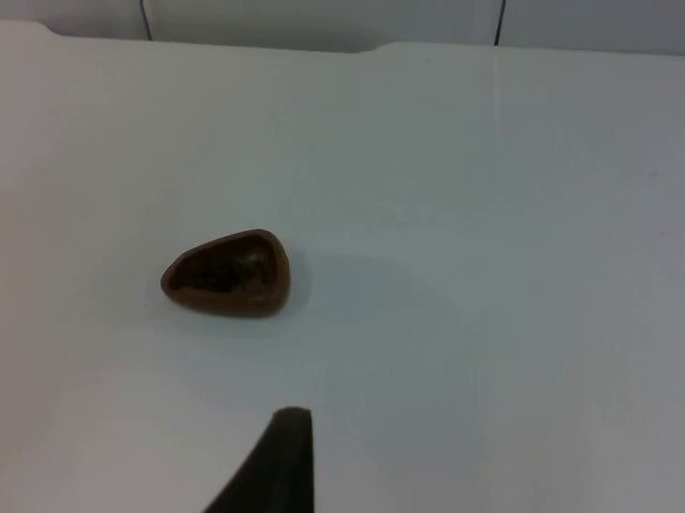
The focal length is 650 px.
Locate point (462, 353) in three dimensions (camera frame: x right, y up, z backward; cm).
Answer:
(8.6, -5.5, -46.1)

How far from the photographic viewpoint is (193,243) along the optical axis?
535mm

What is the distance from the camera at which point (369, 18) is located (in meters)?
0.730

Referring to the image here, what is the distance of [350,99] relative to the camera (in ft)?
2.193

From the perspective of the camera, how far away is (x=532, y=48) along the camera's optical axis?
2.401 ft

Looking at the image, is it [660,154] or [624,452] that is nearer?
[624,452]

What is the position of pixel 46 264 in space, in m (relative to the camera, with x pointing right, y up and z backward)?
(-0.233, 0.008, -0.520)

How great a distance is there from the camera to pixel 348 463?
1.337ft

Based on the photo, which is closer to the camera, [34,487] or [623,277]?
[34,487]

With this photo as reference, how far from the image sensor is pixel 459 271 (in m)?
0.512

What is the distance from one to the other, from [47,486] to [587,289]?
1.302 feet

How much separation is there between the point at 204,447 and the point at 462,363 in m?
0.182

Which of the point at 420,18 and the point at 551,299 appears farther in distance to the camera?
the point at 420,18

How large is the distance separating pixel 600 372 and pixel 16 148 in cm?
54.4

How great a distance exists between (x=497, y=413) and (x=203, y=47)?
1.733ft

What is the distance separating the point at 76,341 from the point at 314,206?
21.8 cm

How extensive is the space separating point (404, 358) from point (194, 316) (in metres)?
0.158

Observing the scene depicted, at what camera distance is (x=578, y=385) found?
444mm

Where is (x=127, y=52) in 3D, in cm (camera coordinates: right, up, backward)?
(-23.6, 24.7, -73.0)

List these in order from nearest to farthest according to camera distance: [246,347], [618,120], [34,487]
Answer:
[34,487], [246,347], [618,120]

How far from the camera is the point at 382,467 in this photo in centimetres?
40.6

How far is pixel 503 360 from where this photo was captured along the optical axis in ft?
1.499

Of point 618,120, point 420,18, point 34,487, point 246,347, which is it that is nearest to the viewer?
point 34,487
